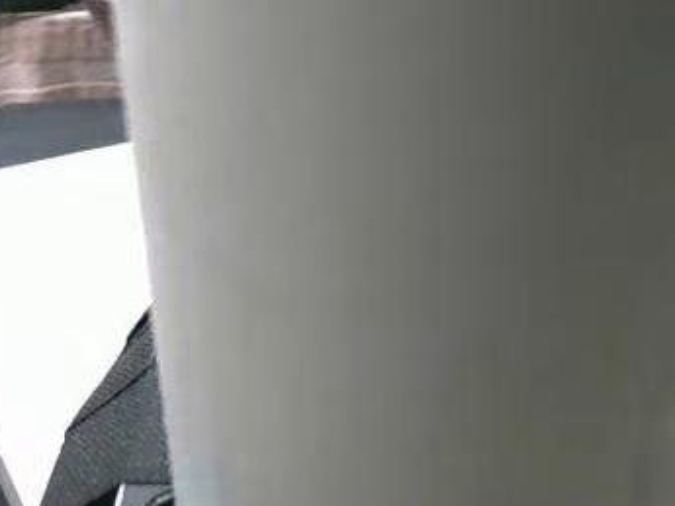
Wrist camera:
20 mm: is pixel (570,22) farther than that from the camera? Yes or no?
yes
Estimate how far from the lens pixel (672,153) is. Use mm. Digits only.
41
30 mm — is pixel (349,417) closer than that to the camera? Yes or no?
no
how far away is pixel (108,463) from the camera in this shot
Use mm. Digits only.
71
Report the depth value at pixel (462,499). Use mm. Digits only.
52
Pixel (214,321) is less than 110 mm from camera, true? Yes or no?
yes
